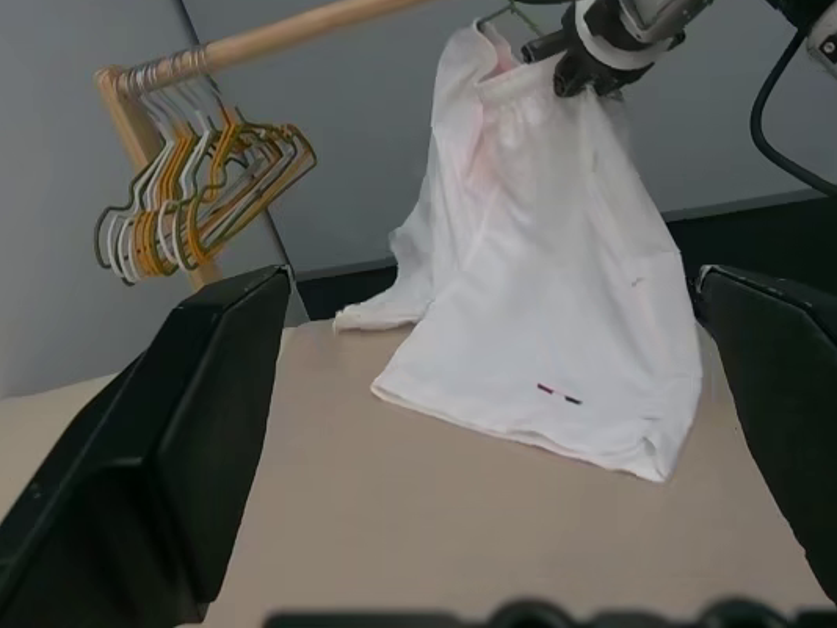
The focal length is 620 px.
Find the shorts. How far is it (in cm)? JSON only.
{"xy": [539, 284], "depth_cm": 52.9}
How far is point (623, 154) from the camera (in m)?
0.481
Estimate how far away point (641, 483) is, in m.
0.340
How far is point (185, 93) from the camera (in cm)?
61.7
